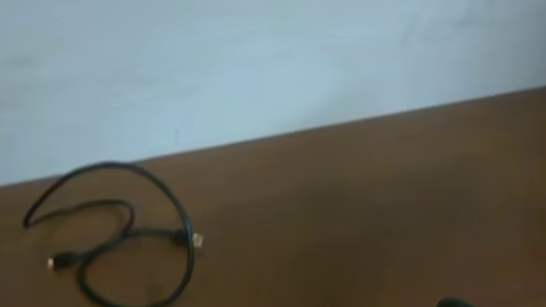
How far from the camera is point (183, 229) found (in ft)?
1.83

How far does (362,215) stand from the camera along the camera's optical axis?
1.986 ft

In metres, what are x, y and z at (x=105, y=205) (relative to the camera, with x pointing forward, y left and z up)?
(0.611, 0.209, -0.065)

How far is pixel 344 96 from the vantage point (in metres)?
0.79

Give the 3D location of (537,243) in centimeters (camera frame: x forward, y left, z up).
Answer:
(56.8, -26.7, -9.2)

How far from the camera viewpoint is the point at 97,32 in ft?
2.00

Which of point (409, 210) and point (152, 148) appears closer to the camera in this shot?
point (409, 210)

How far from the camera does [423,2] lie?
766 millimetres

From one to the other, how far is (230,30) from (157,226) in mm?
278

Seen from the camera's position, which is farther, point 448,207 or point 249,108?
point 249,108

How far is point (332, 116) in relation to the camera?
2.624 feet

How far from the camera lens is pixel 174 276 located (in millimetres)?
511

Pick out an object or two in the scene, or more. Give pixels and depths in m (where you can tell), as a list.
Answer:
- small cable (124,256)
- white wall (161,14): 0.632 m

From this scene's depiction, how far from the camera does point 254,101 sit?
2.417 ft

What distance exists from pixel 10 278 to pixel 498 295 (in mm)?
476

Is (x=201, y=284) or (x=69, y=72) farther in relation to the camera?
(x=69, y=72)

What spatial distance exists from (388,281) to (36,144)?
465 mm

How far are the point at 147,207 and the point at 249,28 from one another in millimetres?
274
